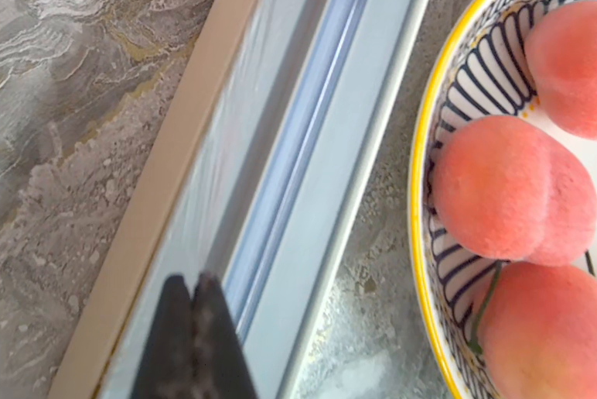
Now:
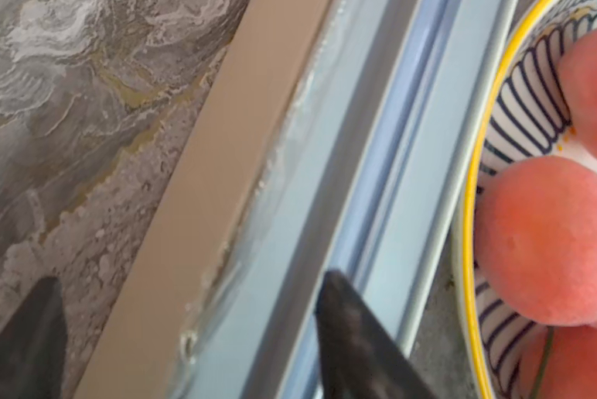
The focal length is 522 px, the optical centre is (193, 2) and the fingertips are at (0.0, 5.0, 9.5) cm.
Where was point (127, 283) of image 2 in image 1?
[130, 204]
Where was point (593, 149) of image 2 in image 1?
[551, 115]
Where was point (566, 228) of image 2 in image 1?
[502, 171]
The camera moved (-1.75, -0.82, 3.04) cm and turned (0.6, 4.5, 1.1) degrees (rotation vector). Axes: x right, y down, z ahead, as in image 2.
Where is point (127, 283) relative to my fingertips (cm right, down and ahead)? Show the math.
In image 1: (130, 204)
Lens distortion: small
Without the rotation = (130, 204) rotated by (-0.6, -4.5, -1.1) degrees = (92, 214)
Disparity in y = 214 - 283 = -69 px
Pixels from centre = 214 - 2 = 212 px
Depth = (focal length · move down - pixels from centre · move ahead) / disparity = (522 · (-0.82) - 212 · 3.04) / (-69) = (-428.04 - 644.48) / (-69) = -1072.52 / (-69) = 15.5 cm
Right of the camera ≈ -1.9 cm
Down from the camera ≈ 7.8 cm
From the fingertips = (right, down, depth) - fingertips = (-1.9, 7.8, 15.5) - (0.0, 5.0, 9.5) = (-1.9, 2.8, 6.0) cm
If I closed now, would that point be between the fingertips? no
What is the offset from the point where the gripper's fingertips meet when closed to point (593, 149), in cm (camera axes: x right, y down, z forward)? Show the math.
In image 1: (551, 115)
Lens distortion: small
Without the rotation = (551, 115) rotated by (-0.6, -4.5, -1.1) degrees = (496, 109)
Disparity in x = 496 - 593 = -97 px
Pixels from centre = 496 - 193 = 303 px
Depth = (focal length · move right - pixels from centre · move ahead) / disparity = (522 · (-1.75) - 303 · 3.04) / (-97) = (-913.5 - 921.12) / (-97) = -1834.62 / (-97) = 18.9 cm
Right of the camera ≈ 14.5 cm
Down from the camera ≈ 5.0 cm
From the fingertips = (right, down, depth) - fingertips = (14.5, 5.0, 18.9) - (0.0, 5.0, 9.5) = (14.5, 0.0, 9.4) cm
If I closed now, would that point be between the fingertips? no
